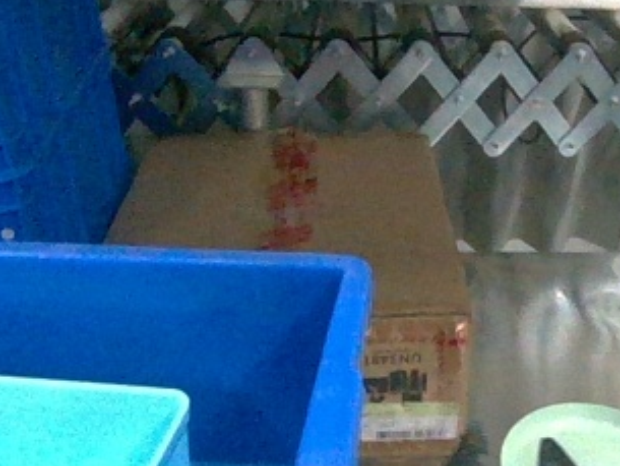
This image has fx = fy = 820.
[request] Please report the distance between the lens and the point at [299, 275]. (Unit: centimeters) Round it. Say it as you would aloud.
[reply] fifty-one centimetres
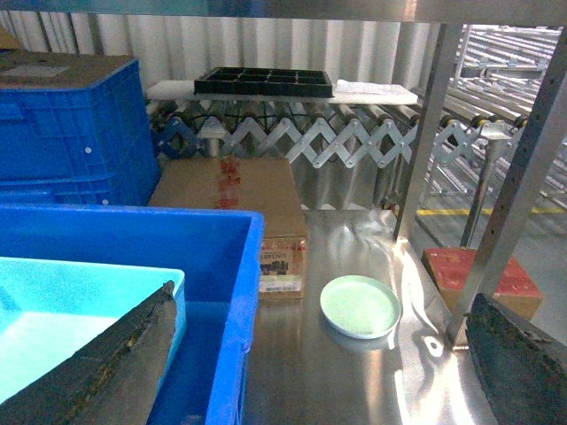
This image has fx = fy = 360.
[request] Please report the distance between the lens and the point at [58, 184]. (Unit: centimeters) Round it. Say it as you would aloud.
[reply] sixty-five centimetres
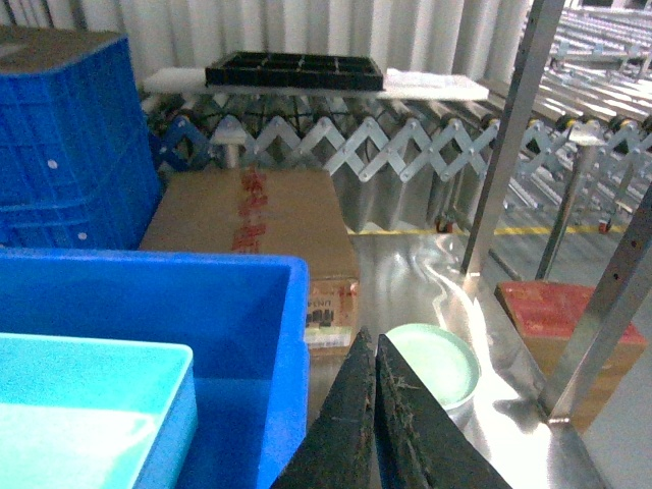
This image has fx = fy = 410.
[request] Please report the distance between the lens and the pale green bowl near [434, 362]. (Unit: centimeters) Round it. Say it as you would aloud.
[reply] seventy-six centimetres
